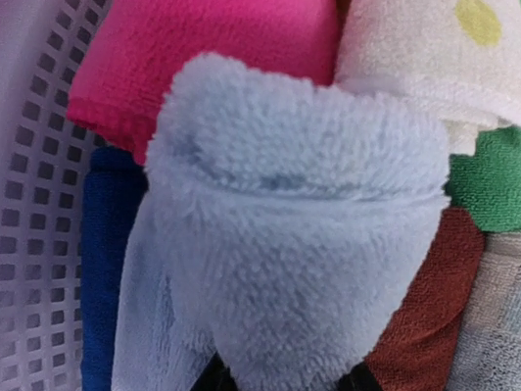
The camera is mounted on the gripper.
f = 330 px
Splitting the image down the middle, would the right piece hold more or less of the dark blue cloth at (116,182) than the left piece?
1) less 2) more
1) less
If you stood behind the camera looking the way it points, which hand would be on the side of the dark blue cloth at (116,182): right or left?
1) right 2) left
2) left
